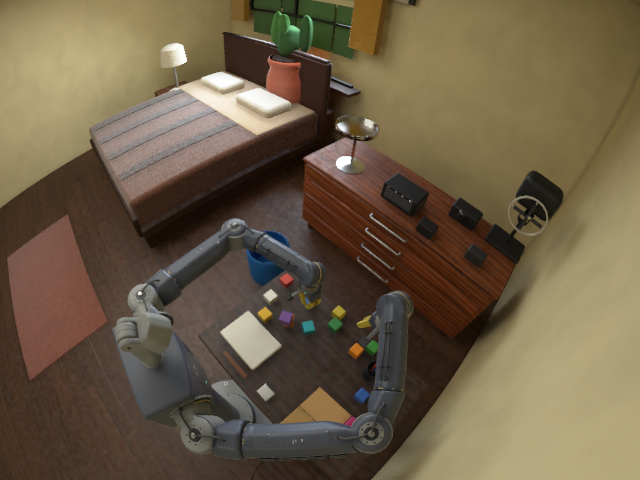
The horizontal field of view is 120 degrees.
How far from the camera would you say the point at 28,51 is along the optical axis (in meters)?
1.988

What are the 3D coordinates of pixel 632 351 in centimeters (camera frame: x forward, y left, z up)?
(42.2, -75.2, -26.8)

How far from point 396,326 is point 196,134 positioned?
2.743 m

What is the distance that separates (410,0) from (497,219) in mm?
2327

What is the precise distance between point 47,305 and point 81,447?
137.4 centimetres

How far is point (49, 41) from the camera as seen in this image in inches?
84.40

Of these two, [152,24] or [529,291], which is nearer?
[529,291]

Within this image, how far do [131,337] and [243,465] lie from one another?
1.583 meters

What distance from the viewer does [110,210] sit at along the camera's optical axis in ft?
9.290

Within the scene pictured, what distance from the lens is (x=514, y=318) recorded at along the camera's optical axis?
1.650 meters

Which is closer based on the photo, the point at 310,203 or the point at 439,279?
the point at 439,279

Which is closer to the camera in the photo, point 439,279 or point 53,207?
point 439,279

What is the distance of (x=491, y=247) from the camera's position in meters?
1.886

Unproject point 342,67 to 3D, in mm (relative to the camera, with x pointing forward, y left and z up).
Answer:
(3175, -262, 2011)

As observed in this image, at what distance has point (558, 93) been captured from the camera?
5.666ft

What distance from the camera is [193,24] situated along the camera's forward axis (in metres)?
3.561

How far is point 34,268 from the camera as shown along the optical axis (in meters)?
2.227

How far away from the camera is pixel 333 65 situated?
3244 millimetres

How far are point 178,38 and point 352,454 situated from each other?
203.89 inches

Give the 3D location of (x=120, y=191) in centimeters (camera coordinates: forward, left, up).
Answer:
(222.4, 171.6, 41.7)

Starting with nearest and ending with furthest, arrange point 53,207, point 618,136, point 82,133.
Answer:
point 618,136 → point 53,207 → point 82,133

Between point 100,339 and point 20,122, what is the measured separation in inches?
127.55

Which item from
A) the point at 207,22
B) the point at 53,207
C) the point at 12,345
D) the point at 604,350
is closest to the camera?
the point at 604,350
